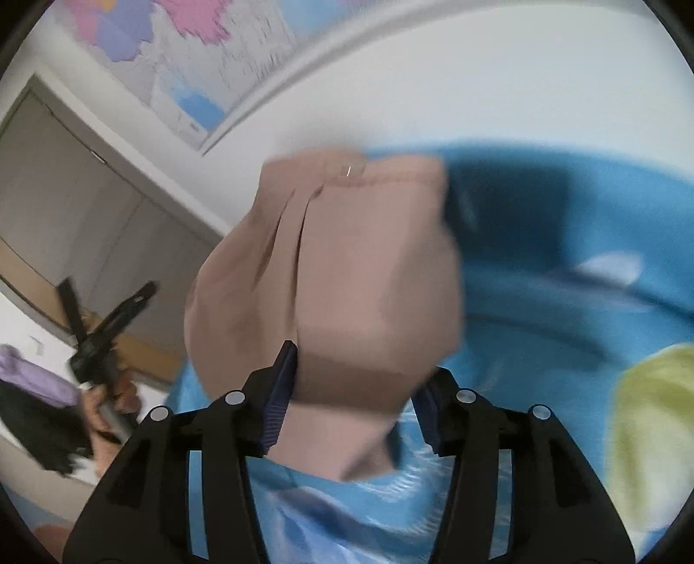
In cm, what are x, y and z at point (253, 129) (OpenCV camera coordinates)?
(-12.3, -20.5, 30.4)

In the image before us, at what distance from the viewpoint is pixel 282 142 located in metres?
0.305

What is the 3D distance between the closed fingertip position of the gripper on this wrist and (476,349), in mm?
75

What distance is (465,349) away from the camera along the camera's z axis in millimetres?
143

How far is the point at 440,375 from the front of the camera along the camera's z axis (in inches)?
3.65

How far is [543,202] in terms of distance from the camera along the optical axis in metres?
0.136

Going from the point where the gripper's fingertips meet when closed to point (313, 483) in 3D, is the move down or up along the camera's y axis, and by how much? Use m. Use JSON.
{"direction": "down", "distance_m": 0.103}

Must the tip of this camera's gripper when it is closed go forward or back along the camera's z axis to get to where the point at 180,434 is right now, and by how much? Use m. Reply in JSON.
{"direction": "back", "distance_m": 0.067}

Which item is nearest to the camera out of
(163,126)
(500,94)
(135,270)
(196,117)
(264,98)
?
(500,94)

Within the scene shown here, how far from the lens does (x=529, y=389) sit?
0.110 metres

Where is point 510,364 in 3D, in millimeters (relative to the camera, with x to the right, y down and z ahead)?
(90, 45, 123)

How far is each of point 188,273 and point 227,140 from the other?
35.81 inches

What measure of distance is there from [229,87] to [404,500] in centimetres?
40.7

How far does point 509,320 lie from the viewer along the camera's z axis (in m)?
0.134

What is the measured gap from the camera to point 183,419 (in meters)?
0.068

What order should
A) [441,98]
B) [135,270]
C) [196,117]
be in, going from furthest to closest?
[135,270]
[196,117]
[441,98]

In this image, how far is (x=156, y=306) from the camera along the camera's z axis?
101.0 cm

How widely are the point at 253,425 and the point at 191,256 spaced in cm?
122.7

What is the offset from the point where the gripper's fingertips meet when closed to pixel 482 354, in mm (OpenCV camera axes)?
(76, 4, 7)

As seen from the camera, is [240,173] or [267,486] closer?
[267,486]

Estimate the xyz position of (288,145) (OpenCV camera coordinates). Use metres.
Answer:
(-0.072, -0.173, 0.305)

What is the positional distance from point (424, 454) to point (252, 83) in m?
0.345

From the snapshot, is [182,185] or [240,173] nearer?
[240,173]

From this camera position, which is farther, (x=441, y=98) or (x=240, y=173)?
(x=240, y=173)

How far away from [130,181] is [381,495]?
4.213 ft

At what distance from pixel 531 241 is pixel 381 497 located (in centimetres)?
18.7

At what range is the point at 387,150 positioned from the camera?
0.224 m
